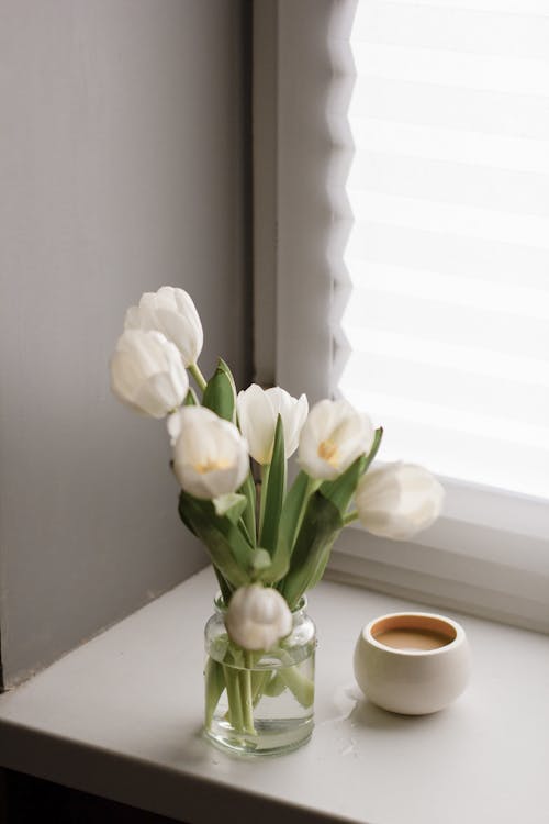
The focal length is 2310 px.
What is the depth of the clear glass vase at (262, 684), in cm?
160.2
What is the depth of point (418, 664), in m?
1.632
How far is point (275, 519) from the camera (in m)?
1.519
